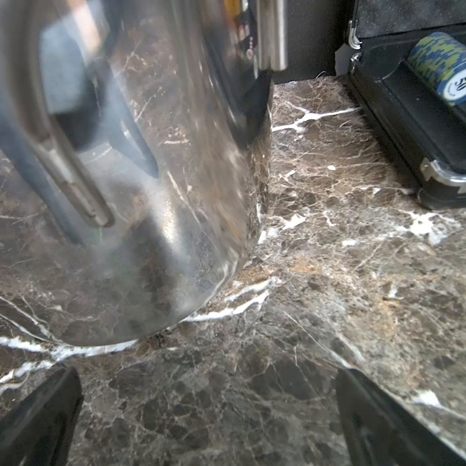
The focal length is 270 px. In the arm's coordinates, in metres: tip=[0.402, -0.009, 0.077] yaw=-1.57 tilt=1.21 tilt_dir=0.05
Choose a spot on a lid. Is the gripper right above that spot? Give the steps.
Lid: pixel (377, 17)
Spot straight below the gripper: (223, 414)
Offset right in the image ≈ 0.188 m
Offset up in the image ≈ 0.323 m
Image right, in the arm's axes = (cos(yaw), sin(yaw)) = (cos(-1.57), sin(-1.57)) = (0.001, -1.000)
Image up, in the arm's axes = (-sin(yaw), cos(yaw)) = (1.000, 0.001)
Move = offset right × image right + offset up × image up = 0.188 × (0.001, -1.000) + 0.323 × (1.000, 0.001) = (0.323, -0.188) m
Goal = tip + move = (0.402, -0.009) + (0.323, -0.188) = (0.725, -0.197) m
Distance to move = √(0.323² + (-0.188)²) = 0.374 m
Lined up (within 0.02 m)? 0.374 ≥ 0.02, so no
